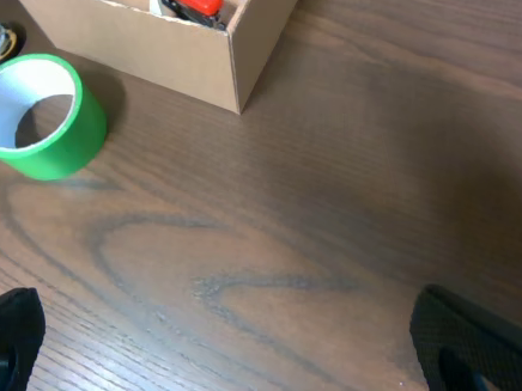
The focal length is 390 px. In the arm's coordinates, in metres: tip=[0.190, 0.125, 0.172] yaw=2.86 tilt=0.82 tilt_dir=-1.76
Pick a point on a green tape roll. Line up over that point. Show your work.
Green tape roll: pixel (35, 78)
Where the gripper would land: (252, 326)
Offset right in the image ~ -0.173 m
Offset up in the image ~ 0.188 m
Image right, in the arm's axes = (cos(yaw), sin(yaw)) = (cos(2.86), sin(2.86)) = (-0.961, 0.278)
Image up, in the arm's axes = (-sin(yaw), cos(yaw)) = (-0.278, -0.961)
Move = offset right * image right + offset up * image up = -0.173 * (-0.961, 0.278) + 0.188 * (-0.278, -0.961) = (0.114, -0.229) m
Goal = tip + move = (0.190, 0.125) + (0.114, -0.229) = (0.304, -0.104) m
Distance to move = sqrt(0.114**2 + (-0.229)**2) = 0.256 m
Lined up already (within 0.02 m)? 0.256 >= 0.02, so no
